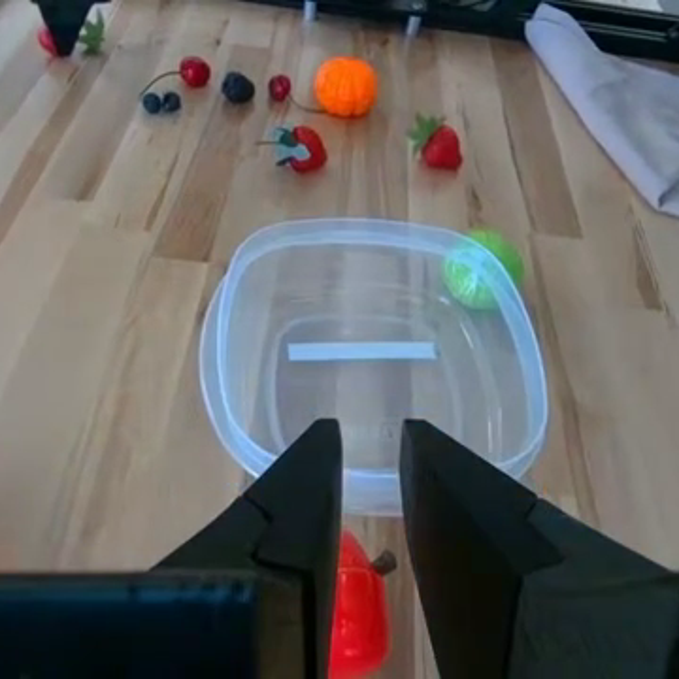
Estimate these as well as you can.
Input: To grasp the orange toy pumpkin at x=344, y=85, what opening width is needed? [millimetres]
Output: 49
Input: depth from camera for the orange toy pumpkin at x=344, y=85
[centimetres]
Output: 49.1
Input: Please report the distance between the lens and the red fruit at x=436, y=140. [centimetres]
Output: 46.8
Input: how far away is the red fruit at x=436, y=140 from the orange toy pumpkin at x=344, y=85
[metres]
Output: 0.090
